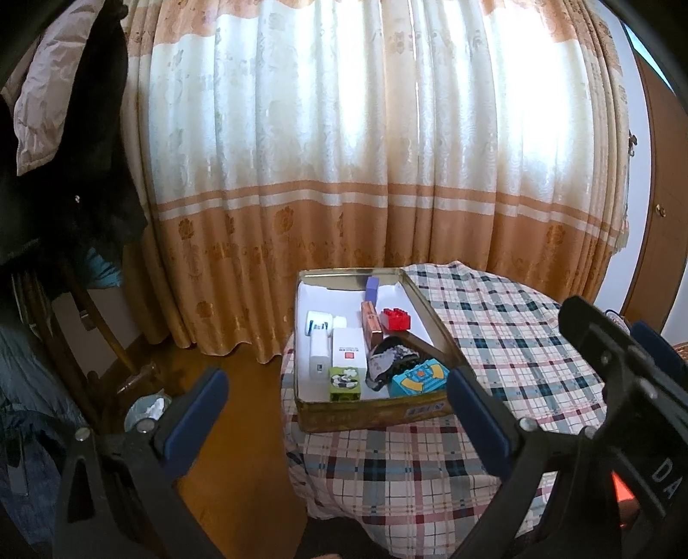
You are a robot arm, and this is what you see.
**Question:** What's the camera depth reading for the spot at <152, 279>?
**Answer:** Approx. 95.5 cm

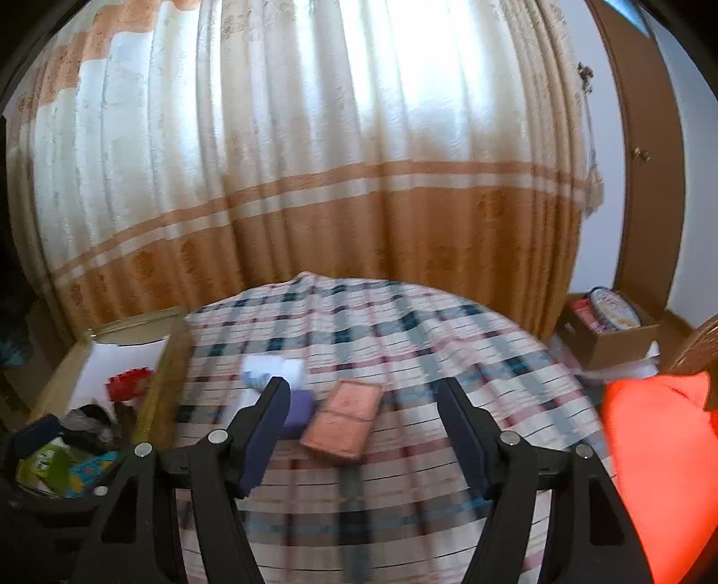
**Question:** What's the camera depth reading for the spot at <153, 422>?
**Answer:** Approx. 16.3 cm

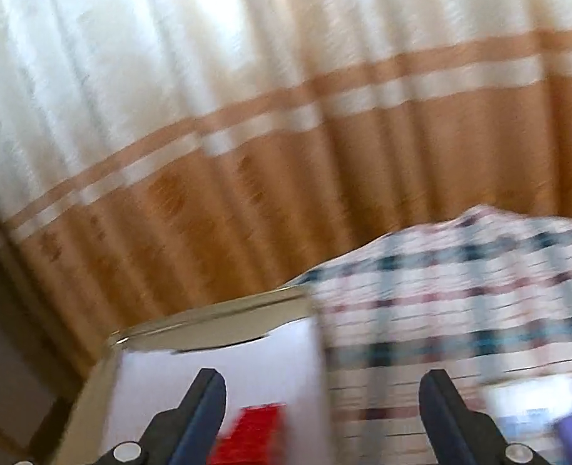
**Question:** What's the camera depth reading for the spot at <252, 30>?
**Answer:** Approx. 50.7 cm

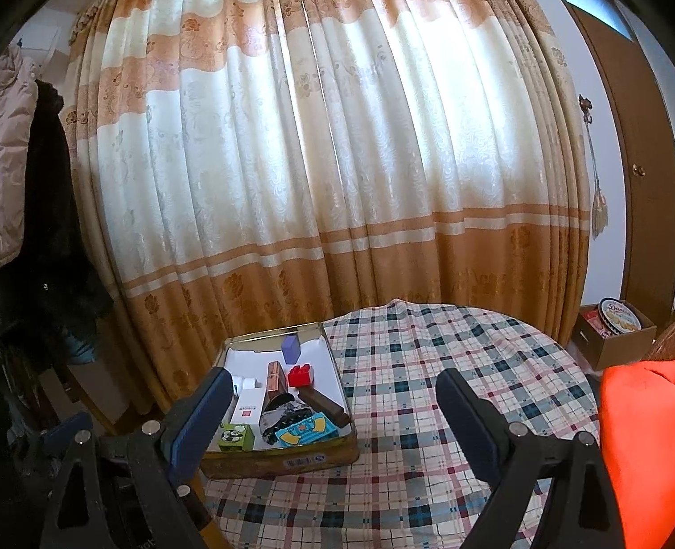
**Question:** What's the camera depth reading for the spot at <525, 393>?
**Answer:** Approx. 28.0 cm

